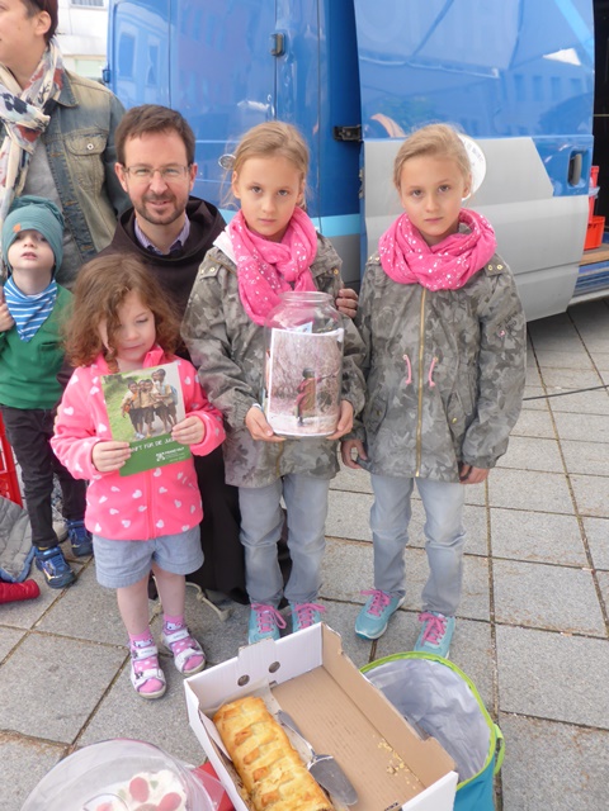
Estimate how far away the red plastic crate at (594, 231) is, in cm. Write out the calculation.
Opposite edges: (597, 215), (592, 250)
Real span ≈ 33.0 cm
Span in the image = √((597 − 592)² + (250 − 215)²) = 35 px
Focal length ≈ 660 px
Distance = focal length × real span / span in the image = 660 × 33.0 / 35 = 622.3 cm
